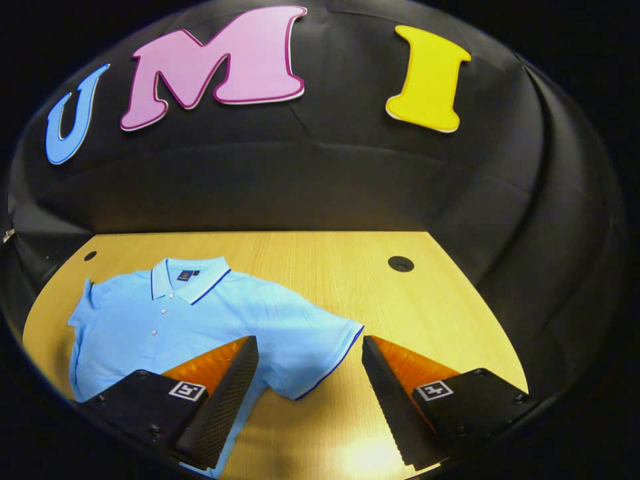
1. For this image, determine the depth of the surface at [174, 203].
(A) 0.277 m
(B) 0.407 m
(C) 0.188 m
B
2. The surface at [194, 221] — depth?
(A) 0.266 m
(B) 0.454 m
B
3. Could you estimate how far the surface at [300, 309] is from the camera?
(A) 0.543 m
(B) 0.302 m
(C) 0.168 m
(D) 0.976 m
B
4. Work out which of the surface at [357, 404] and the surface at [307, 271] is closer to the camera.
(A) the surface at [357, 404]
(B) the surface at [307, 271]
A
5. Next, the distance between the surface at [285, 179] and the surface at [174, 203].
(A) 0.272 m
(B) 0.514 m
A
6. What depth would a depth sensor at the camera report for the surface at [285, 179]?
(A) 0.399 m
(B) 0.640 m
(C) 0.249 m
(D) 0.155 m
A
